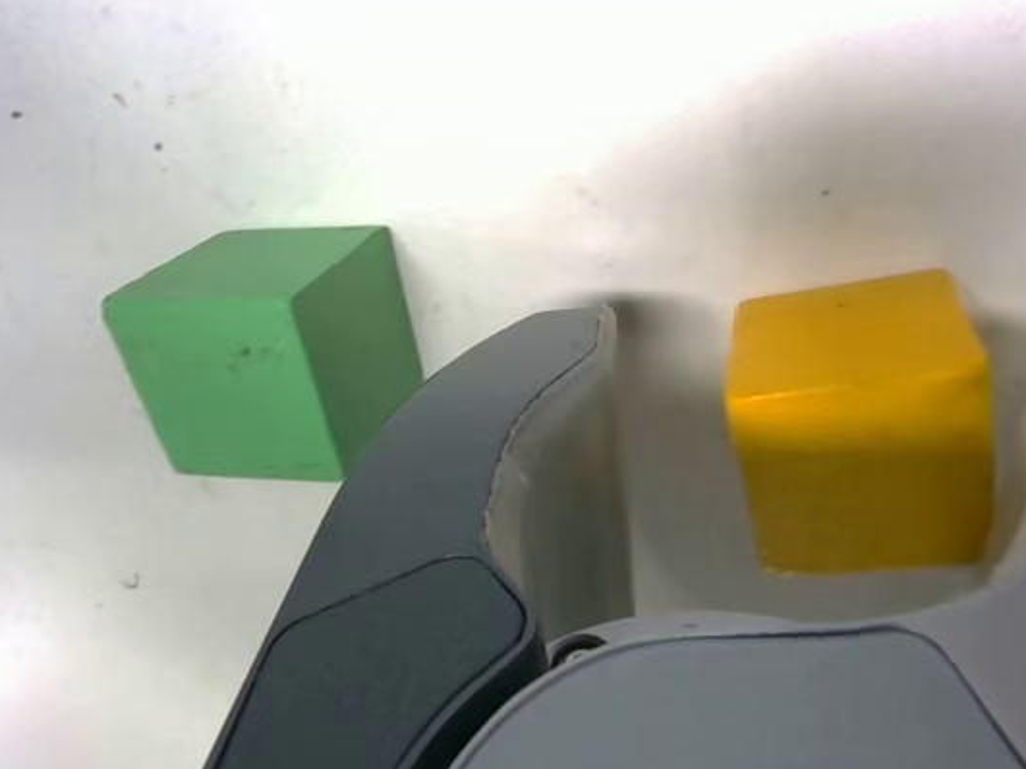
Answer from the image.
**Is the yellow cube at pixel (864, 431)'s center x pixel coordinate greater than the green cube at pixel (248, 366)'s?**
yes

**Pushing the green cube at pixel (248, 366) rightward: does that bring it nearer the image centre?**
yes

